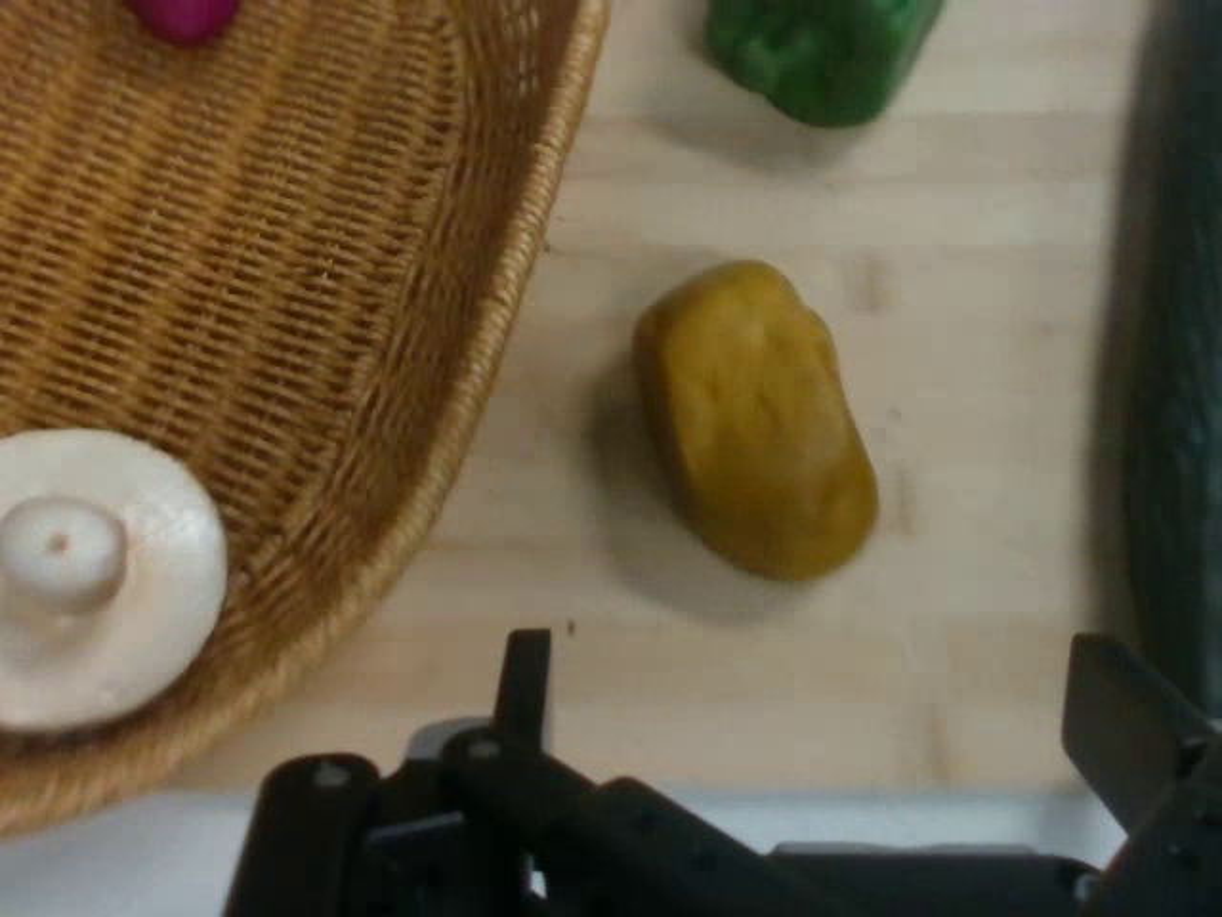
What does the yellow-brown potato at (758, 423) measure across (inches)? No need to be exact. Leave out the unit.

2

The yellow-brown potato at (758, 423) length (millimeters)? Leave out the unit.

91

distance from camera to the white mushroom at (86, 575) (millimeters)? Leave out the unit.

255

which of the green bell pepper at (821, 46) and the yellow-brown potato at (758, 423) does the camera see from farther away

green bell pepper

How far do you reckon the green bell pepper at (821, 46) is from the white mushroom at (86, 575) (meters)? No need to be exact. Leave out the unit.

0.25

